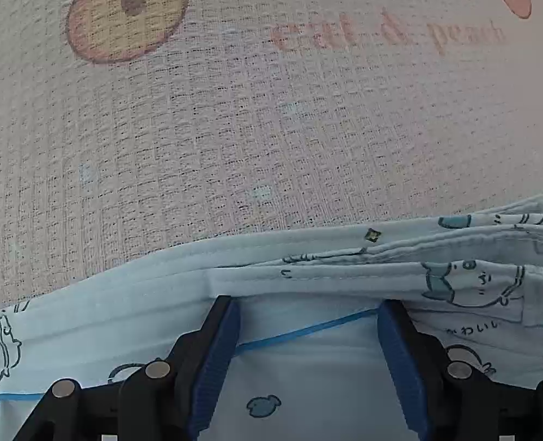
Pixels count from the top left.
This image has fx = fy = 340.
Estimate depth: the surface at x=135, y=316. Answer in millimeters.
Estimated at 117 millimeters.
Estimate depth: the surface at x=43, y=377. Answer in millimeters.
Estimated at 108 millimeters.
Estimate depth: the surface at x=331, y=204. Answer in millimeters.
Estimated at 160 millimeters.
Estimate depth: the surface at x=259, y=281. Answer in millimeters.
Estimated at 114 millimeters.
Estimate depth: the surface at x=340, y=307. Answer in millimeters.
Estimated at 119 millimeters.
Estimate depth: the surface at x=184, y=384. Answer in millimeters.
Estimated at 71 millimeters.
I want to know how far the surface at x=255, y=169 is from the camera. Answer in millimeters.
Its depth is about 159 millimeters.
